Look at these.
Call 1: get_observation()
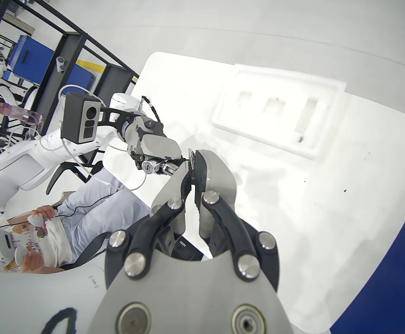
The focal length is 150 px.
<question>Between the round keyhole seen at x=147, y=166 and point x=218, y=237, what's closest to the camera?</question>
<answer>point x=218, y=237</answer>
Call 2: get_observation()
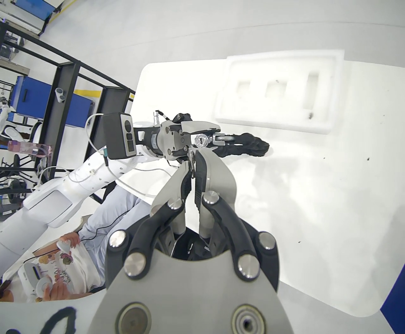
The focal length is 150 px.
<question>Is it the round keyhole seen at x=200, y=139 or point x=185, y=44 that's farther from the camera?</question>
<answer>point x=185, y=44</answer>
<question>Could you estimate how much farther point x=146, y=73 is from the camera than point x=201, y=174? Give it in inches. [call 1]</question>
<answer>22.5</answer>
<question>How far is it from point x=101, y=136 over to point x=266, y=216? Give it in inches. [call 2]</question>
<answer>51.5</answer>
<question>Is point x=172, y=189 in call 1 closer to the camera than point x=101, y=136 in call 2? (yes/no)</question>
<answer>yes</answer>
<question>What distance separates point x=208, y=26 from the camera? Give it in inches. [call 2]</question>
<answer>50.1</answer>
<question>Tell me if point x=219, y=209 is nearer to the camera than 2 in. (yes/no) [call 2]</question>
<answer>no</answer>
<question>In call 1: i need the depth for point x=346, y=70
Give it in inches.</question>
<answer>33.4</answer>
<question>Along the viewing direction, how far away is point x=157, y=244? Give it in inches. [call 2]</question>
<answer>2.6</answer>
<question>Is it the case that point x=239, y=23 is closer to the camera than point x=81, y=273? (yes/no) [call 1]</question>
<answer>no</answer>
